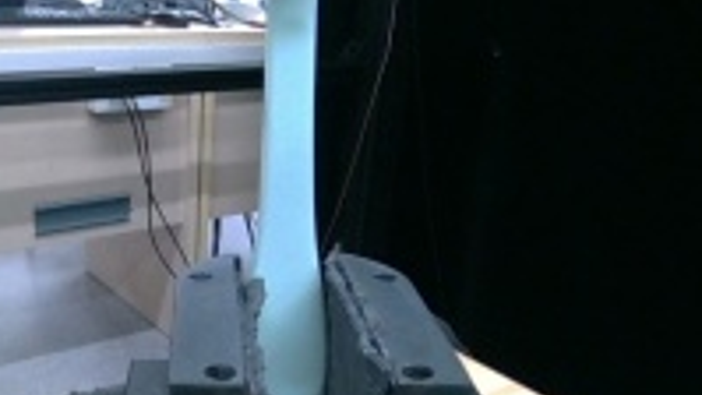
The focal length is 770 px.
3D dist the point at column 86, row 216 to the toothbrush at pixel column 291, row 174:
1.50 meters
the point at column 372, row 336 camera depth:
0.09 meters
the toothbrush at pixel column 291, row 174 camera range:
0.12 meters
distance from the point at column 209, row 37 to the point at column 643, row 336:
0.94 meters
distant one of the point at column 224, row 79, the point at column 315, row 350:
the point at column 224, row 79
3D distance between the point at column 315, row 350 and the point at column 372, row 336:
0.03 meters
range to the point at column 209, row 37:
1.51 meters
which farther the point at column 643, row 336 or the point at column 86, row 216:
the point at column 86, row 216
